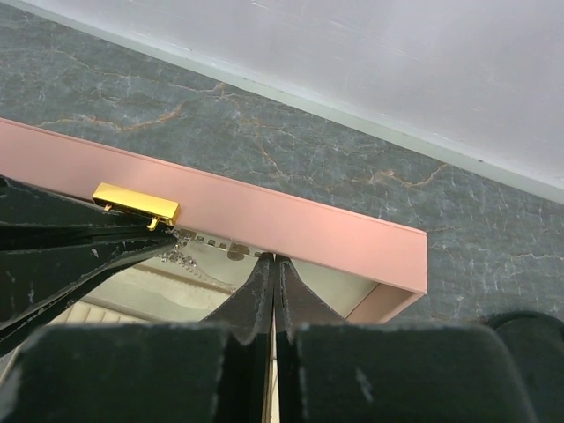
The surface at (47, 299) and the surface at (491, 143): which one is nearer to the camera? the surface at (47, 299)
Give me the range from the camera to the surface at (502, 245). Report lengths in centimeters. 40.3 cm
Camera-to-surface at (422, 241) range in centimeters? 13.8 cm
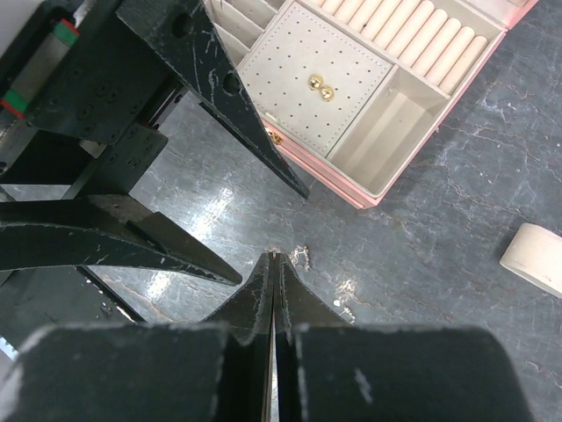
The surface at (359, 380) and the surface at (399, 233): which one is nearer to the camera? the surface at (359, 380)
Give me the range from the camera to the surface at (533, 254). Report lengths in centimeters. 30.3 cm
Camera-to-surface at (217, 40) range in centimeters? 11.6 cm
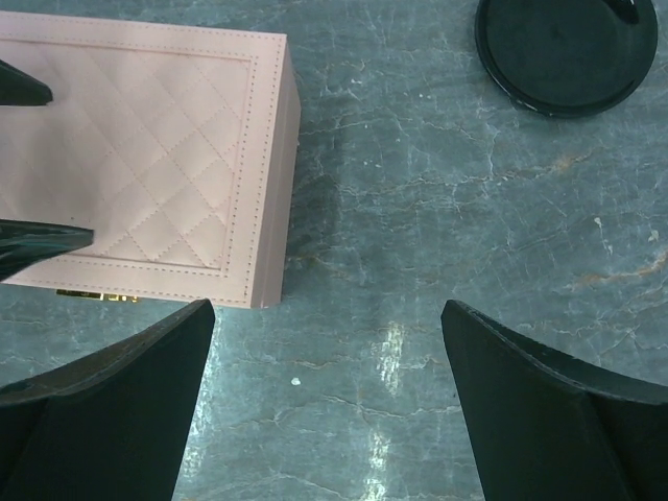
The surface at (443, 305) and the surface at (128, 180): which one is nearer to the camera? the surface at (128, 180)
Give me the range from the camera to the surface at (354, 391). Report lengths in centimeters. 33.7 cm
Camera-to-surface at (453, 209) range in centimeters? 34.8 cm
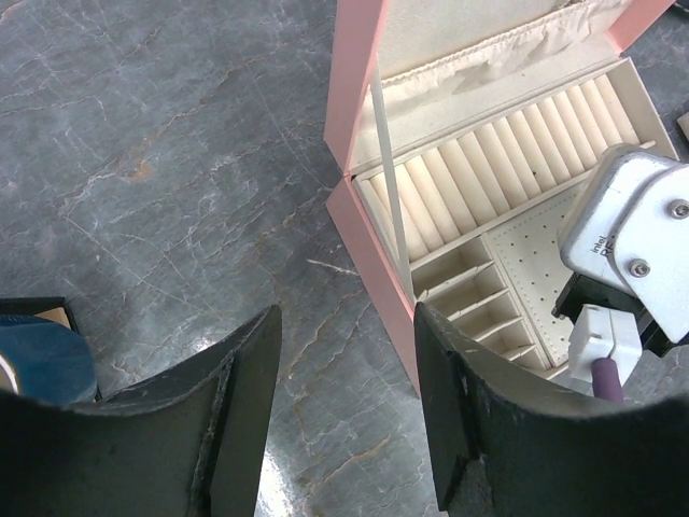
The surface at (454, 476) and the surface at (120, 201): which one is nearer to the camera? the surface at (454, 476)
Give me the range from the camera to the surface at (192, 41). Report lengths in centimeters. 31.6 cm
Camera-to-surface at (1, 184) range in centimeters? 28.2 cm
